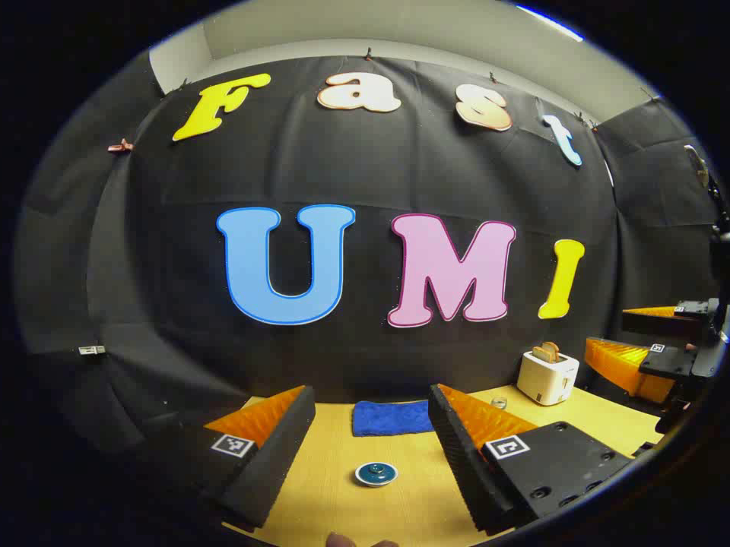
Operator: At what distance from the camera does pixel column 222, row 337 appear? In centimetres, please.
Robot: 56.1 centimetres
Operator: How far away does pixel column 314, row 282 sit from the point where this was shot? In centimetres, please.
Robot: 55.7 centimetres
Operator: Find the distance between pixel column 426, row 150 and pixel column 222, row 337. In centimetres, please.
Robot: 81.2 centimetres
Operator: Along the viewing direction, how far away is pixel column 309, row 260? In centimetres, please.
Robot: 55.4 centimetres
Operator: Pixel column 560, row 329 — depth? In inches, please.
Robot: 24.6 inches
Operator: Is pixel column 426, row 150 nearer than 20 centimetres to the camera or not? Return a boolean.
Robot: false
